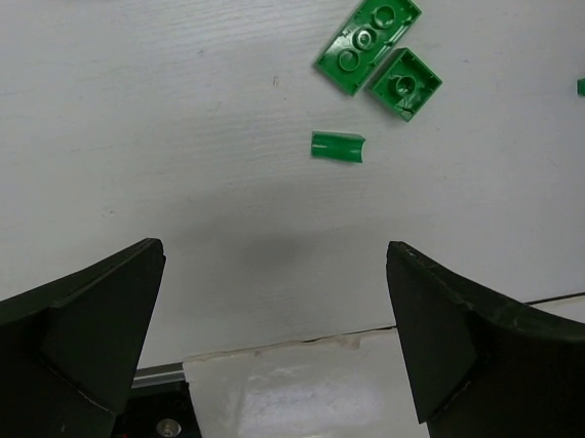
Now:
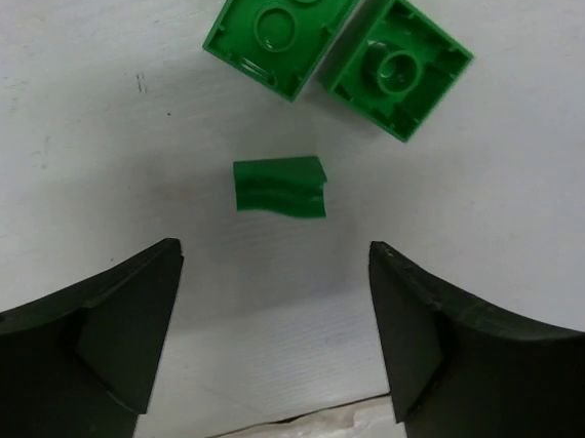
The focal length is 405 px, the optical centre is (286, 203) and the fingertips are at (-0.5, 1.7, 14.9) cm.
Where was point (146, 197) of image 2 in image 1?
[260, 144]
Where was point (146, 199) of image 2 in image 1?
[260, 145]
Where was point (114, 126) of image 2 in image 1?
[255, 101]
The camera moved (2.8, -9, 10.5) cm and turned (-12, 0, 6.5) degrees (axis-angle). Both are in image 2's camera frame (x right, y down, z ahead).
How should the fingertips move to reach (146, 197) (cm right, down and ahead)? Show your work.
In image 1: (260, 144)
Lens distortion: small
With the camera's turn undone = (260, 144) rotated by (12, 0, -6.5) degrees = (247, 57)
Shift in y = 57 − 197 = -140 px
Pixels from centre = 57 − 203 = -146 px
Depth = (focal length × move down − pixels from centre × move ahead) ÷ shift = (405 × (-9) − (-146) × 10.5) ÷ (-140) = (-3645 − (-1533)) ÷ (-140) = -2112 ÷ (-140) = 15.1 cm
Right of the camera = (x − centre x) × depth ÷ focal length = (146 − 286) × 15.1 ÷ 405 = -5.2 cm
Down from the camera = (y − centre y) × depth ÷ focal length = (197 − 203) × 15.1 ÷ 405 = -0.2 cm
From the fingertips = (right, down, depth) − fingertips = (-5.2, -0.2, 15.1) − (-0.5, 1.7, 14.9) = (-4.7, -1.9, 0.2) cm
Between the fingers? no
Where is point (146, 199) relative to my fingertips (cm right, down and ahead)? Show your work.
In image 1: (260, 145)
Lens distortion: small
With the camera's turn undone = (260, 145) rotated by (12, 0, -6.5) degrees = (247, 58)
Shift in y = 58 − 199 = -141 px
Pixels from centre = 58 − 203 = -145 px
Depth = (focal length × move down − pixels from centre × move ahead) ÷ shift = (405 × (-9) − (-145) × 10.5) ÷ (-141) = (-3645 − (-1522.5)) ÷ (-141) = -2122.5 ÷ (-141) = 15.1 cm
Right of the camera = (x − centre x) × depth ÷ focal length = (146 − 286) × 15.1 ÷ 405 = -5.2 cm
Down from the camera = (y − centre y) × depth ÷ focal length = (199 − 203) × 15.1 ÷ 405 = -0.1 cm
From the fingertips = (right, down, depth) − fingertips = (-5.2, -0.1, 15.1) − (-0.5, 1.7, 14.9) = (-4.7, -1.8, 0.2) cm
Between the fingers? maybe
